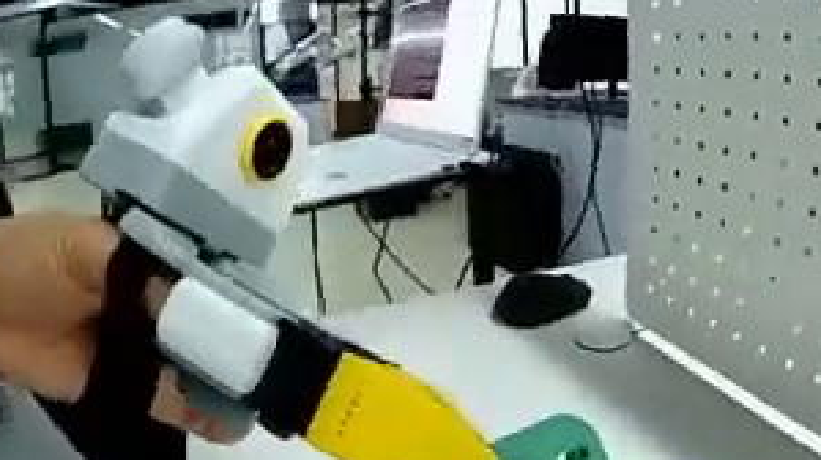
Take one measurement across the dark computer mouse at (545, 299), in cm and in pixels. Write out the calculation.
True size ≈ 9.1 cm
Edges: (496, 299), (589, 299)
Size in the image = 589 - 496 = 93 px
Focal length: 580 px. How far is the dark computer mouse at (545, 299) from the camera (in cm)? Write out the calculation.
Depth = focal length * true size / size in the image = 580 * 9.1 / 93 = 56.8 cm
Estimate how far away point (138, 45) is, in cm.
18.2
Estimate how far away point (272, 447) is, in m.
0.354
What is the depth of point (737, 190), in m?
0.363
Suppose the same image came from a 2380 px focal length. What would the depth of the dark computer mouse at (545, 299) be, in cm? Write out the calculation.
Depth = focal length * true size / size in the image = 2380 * 9.1 / 93 = 232.9 cm
